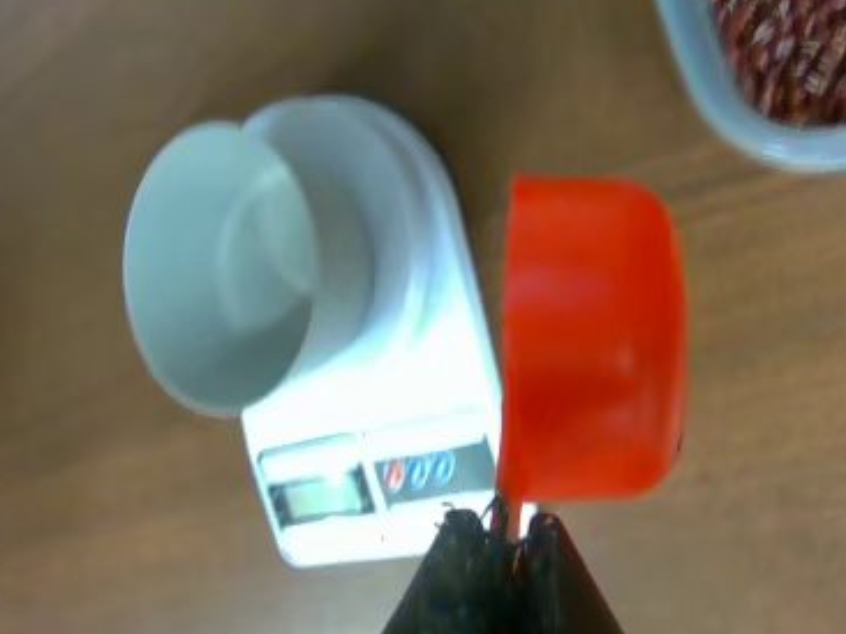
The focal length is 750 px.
Input: distance the orange scoop located at x=592, y=290 and the scale located at x=370, y=433
In mm, please.
Output: 279
Input: What gripper opening do I need for the orange scoop in mm?
Output: 24
Input: Can you estimate how long the orange scoop is in mm?
Output: 43
Input: camera to the scale located at x=370, y=433 distance pls
In mm, please.
Output: 353
